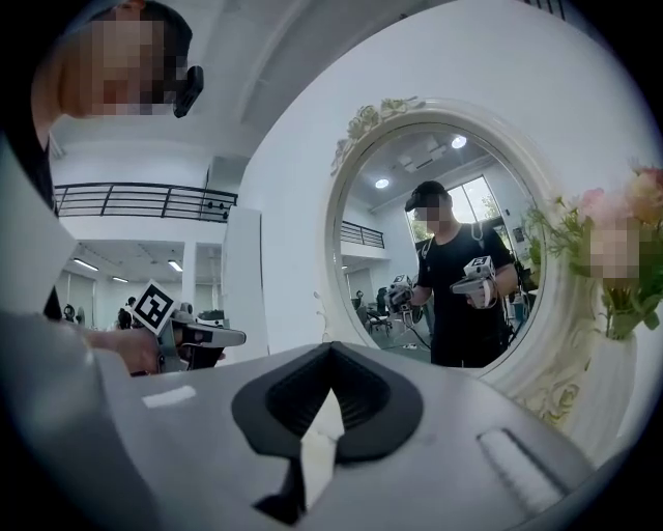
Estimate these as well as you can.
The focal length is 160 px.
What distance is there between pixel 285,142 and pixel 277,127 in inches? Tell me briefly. About 23.9 inches.
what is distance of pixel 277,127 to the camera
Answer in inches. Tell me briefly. Approximately 47.3 inches.
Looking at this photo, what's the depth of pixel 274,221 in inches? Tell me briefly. Approximately 37.3 inches.
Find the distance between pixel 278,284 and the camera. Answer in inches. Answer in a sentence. I'd estimate 33.4 inches.
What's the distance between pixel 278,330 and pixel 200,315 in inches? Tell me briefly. Somewhere around 73.4 inches.
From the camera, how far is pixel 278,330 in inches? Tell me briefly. Close to 33.6 inches.
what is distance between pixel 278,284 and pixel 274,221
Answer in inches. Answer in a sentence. I'd say 16.0 inches.
